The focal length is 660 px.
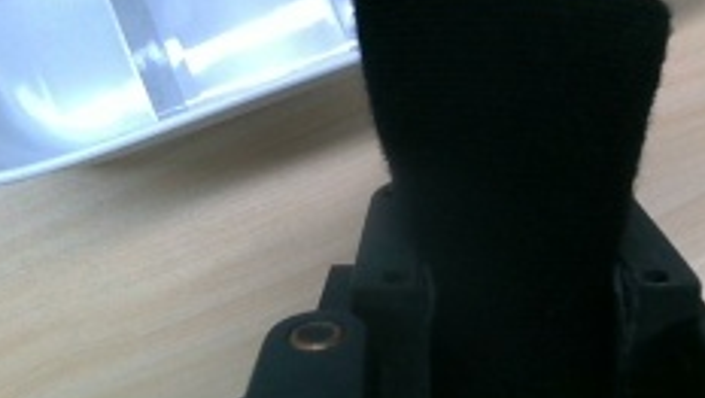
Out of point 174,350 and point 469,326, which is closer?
point 469,326

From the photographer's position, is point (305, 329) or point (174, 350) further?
point (174, 350)

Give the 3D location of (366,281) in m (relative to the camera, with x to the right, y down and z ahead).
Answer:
(0.002, 0.010, 0.081)

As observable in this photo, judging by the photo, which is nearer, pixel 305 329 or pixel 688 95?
pixel 305 329

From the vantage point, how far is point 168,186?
235mm

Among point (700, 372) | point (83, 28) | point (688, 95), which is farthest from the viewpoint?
point (688, 95)

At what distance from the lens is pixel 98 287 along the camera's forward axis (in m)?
0.236

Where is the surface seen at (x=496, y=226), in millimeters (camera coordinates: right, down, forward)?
(18, 3, 81)

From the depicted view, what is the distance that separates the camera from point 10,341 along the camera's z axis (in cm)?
23.4

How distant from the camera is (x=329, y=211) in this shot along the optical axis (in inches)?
9.46

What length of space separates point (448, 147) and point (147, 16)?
173 mm

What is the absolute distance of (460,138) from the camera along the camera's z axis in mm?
77

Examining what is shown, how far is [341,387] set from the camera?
6.5 cm

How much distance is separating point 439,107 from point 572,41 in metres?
0.017

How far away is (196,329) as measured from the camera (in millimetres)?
239

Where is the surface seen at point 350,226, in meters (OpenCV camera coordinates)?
(0.000, 0.010, 0.241)

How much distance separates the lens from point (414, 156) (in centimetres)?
8.0

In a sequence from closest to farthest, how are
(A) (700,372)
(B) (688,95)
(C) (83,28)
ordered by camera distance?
(A) (700,372), (C) (83,28), (B) (688,95)

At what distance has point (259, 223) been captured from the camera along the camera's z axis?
0.239 m

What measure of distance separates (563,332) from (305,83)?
0.106 m

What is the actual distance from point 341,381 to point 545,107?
1.47 inches

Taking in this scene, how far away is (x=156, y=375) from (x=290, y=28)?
12.9 cm

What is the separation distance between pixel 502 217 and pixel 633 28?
27 mm
